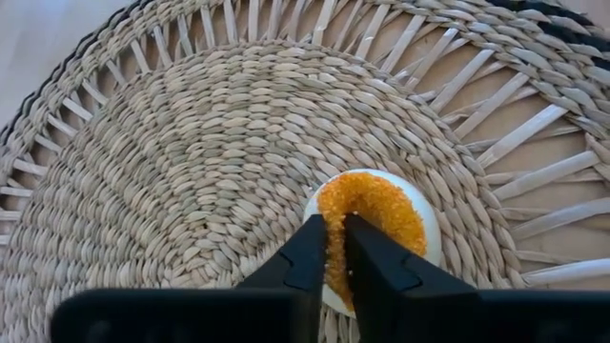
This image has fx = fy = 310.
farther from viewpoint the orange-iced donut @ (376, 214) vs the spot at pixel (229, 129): the spot at pixel (229, 129)
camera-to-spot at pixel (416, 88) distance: 141 millimeters
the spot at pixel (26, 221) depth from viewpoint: 190 millimeters
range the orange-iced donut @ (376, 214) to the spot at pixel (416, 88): 70 millimeters
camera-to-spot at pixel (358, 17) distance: 153 millimeters
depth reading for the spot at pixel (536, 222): 119 millimeters
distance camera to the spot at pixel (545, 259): 113 millimeters
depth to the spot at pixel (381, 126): 139 millimeters
